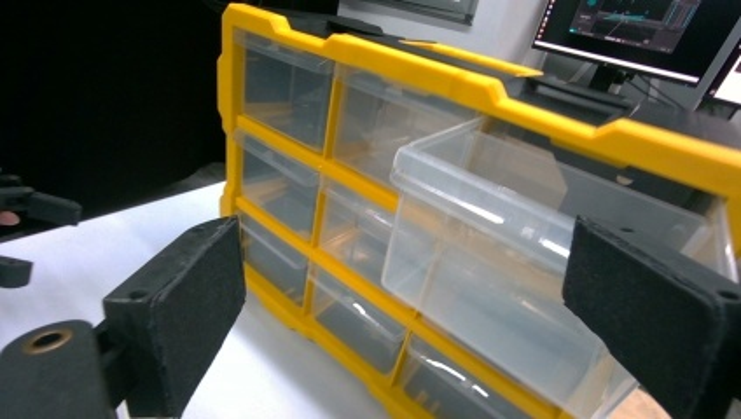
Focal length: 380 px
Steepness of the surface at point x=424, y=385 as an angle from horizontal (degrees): 89
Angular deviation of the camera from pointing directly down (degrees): 60
